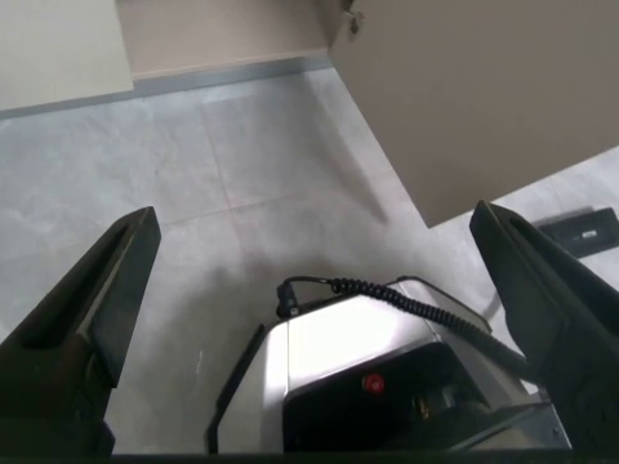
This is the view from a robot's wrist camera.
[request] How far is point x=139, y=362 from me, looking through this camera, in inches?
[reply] 27.0 in
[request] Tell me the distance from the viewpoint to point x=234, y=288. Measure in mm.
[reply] 761 mm
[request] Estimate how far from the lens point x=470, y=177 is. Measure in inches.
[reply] 23.9 in
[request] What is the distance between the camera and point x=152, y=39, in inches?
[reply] 27.0 in
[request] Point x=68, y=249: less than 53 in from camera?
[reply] Yes
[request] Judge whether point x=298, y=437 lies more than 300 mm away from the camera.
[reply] Yes
